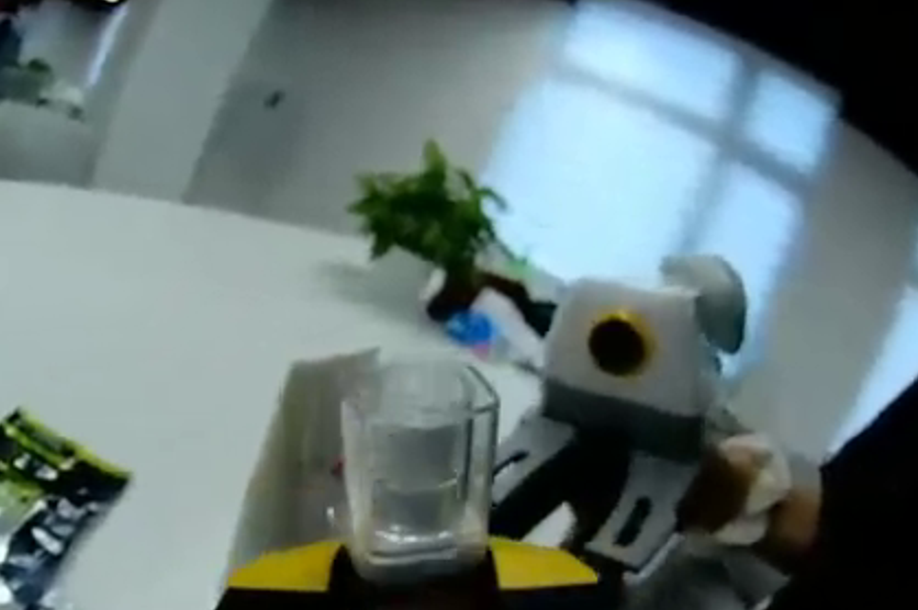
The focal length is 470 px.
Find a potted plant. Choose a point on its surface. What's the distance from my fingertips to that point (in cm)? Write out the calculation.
Where the fingertips would meet: pixel (387, 525), depth ≈ 12.4 cm
Potted plant: pixel (427, 211), depth ≈ 104.8 cm
Forward = object depth - fingertip depth = 104.8 - 12.4 = 92.4 cm
Right of the fingertips ≈ 7.2 cm
Down from the fingertips ≈ -35.9 cm
Total distance = sqrt(forward^2 + right^2 + down^2) = sqrt(92.4^2 + 7.2^2 + (-35.9)^2) = 99.4 cm
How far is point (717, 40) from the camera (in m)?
1.734
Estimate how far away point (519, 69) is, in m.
2.235
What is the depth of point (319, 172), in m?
2.776
